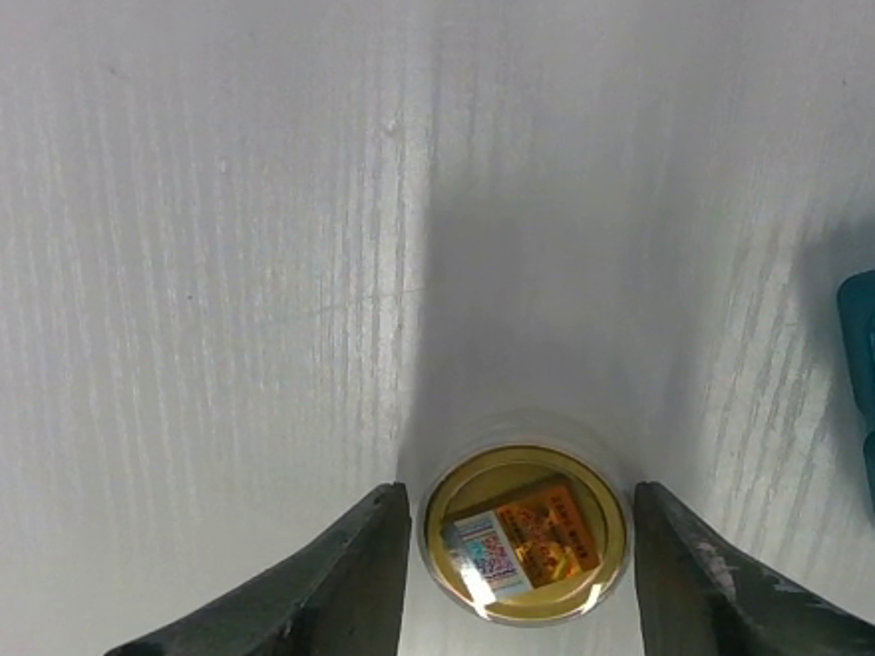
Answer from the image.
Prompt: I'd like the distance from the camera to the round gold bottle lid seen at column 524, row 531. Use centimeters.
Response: approx. 12.9 centimeters

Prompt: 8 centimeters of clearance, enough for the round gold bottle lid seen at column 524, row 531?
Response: yes

